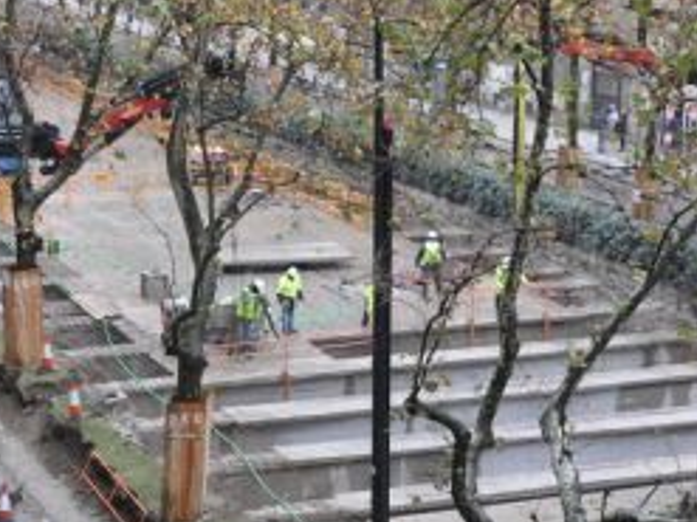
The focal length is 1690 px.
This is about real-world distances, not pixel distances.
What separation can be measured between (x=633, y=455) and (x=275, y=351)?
640cm

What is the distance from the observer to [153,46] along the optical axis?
21.3 meters

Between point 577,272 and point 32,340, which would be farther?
point 577,272

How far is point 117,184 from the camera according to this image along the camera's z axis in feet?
137

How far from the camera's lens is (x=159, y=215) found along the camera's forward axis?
129 ft

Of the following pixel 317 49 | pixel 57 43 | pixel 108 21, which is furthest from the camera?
pixel 57 43

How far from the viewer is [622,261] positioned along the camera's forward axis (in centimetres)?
3242

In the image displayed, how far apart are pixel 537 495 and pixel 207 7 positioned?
7.44 metres

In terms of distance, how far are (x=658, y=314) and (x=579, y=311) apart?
156cm

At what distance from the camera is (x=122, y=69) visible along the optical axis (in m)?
23.1

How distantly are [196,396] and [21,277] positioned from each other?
19.8ft

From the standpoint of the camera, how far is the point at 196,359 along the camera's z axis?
64.0ft

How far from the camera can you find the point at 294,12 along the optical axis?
57.6 feet

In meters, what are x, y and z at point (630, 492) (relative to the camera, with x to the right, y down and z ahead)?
(3.52, 2.90, 21.49)

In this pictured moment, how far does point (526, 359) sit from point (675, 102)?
51.1 ft

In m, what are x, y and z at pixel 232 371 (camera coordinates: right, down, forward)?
(-1.76, 1.68, 25.71)

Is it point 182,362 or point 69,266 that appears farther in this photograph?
point 69,266

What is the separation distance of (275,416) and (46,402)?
11.4 ft

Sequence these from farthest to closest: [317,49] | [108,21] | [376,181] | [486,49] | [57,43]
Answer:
[57,43]
[108,21]
[317,49]
[376,181]
[486,49]

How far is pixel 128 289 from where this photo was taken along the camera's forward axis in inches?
1253

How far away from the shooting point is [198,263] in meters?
19.8

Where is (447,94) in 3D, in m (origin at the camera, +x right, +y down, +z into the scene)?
(0.65, -1.10, 11.25)

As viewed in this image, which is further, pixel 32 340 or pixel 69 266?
pixel 69 266
